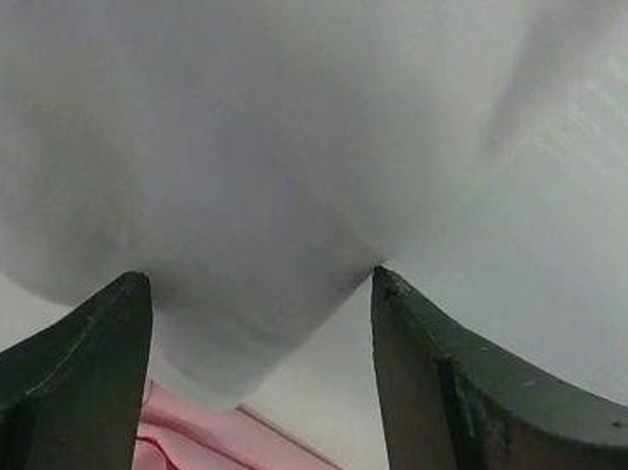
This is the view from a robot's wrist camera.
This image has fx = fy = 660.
Give the depth of the point at (581, 51) relative to the camera.
Answer: About 0.11 m
Locate the white cloth and estimate the distance from the camera (m).
Answer: (214, 51), 0.12 m
What depth does the camera see the point at (456, 305) at?
Answer: About 0.16 m
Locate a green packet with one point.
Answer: Not found
